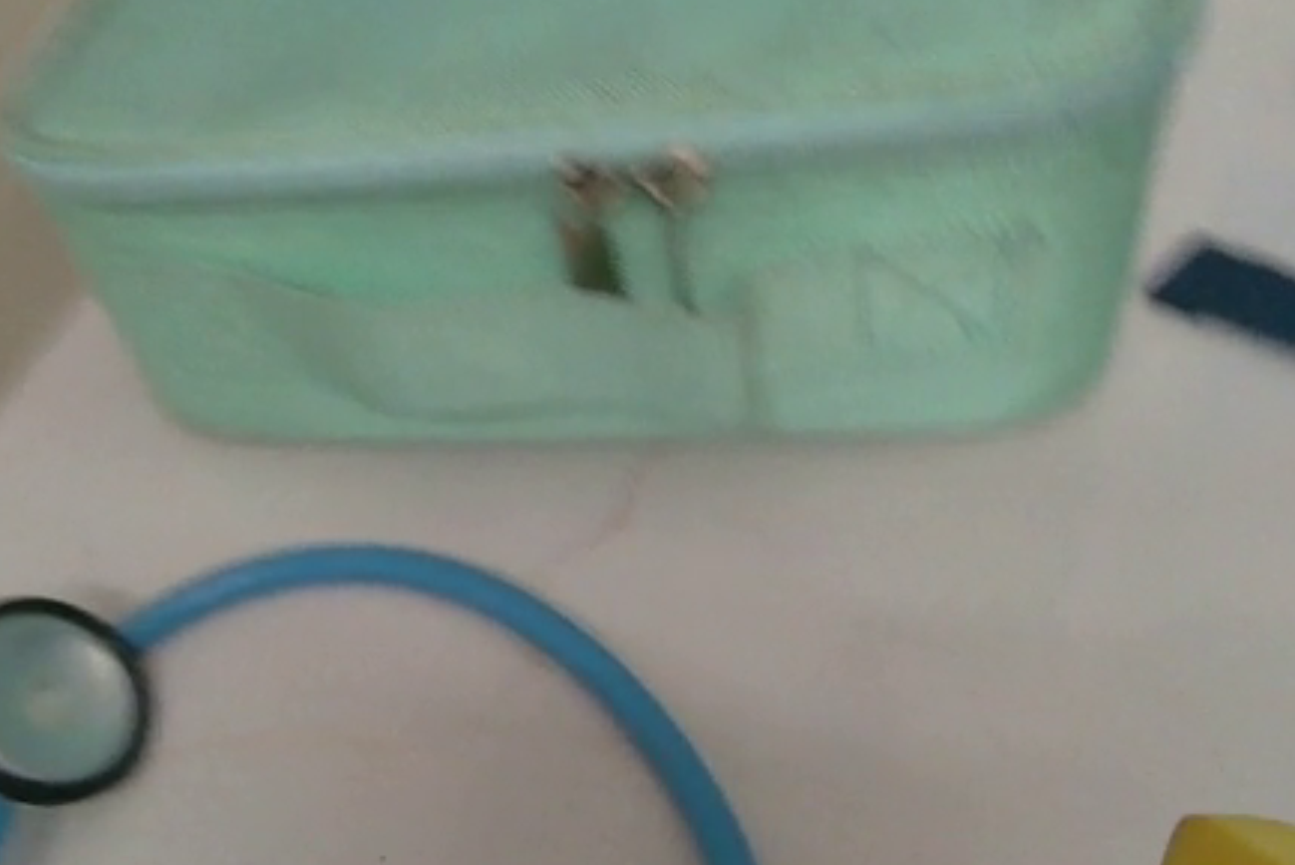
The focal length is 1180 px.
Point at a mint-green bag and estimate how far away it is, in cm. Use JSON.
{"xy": [599, 121], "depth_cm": 21.6}
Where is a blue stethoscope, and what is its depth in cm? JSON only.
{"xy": [638, 713], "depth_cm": 22.9}
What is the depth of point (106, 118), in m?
0.256
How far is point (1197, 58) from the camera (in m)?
0.336
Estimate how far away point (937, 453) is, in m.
0.261
